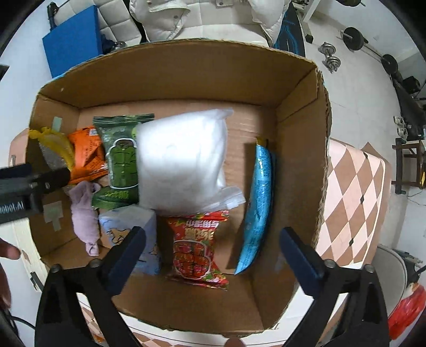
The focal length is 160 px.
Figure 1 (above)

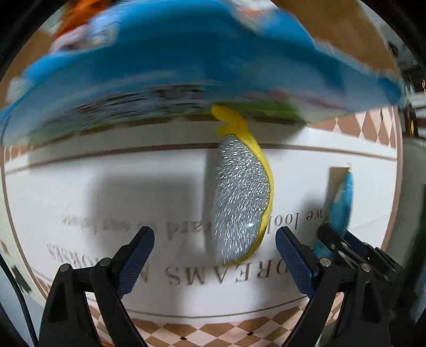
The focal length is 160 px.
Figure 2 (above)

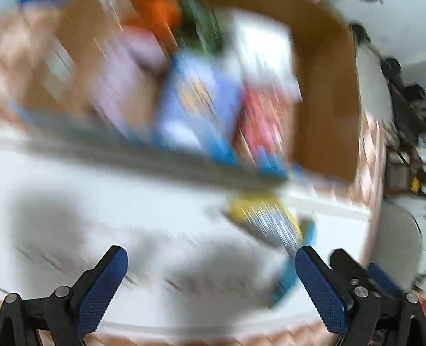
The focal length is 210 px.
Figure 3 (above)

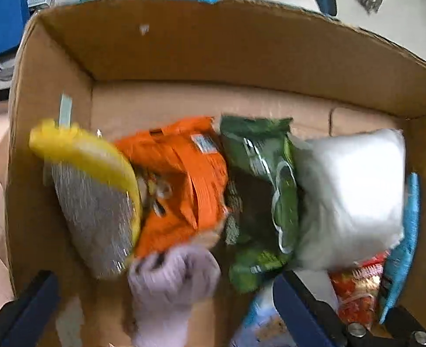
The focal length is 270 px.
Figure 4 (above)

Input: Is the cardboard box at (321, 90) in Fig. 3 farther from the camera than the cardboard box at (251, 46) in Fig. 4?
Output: yep
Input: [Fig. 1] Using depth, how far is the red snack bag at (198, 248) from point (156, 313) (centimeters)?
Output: 8.8 cm
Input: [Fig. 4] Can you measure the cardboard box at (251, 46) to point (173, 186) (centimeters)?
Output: 9.1 cm
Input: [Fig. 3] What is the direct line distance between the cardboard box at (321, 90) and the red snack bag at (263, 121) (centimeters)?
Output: 11.7 cm
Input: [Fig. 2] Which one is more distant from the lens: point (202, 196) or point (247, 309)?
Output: point (247, 309)
